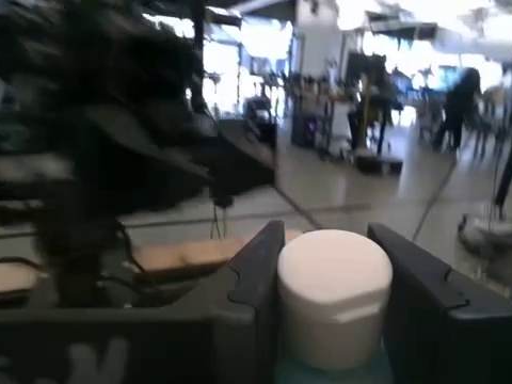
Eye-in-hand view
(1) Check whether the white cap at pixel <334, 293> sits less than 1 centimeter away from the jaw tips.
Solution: no
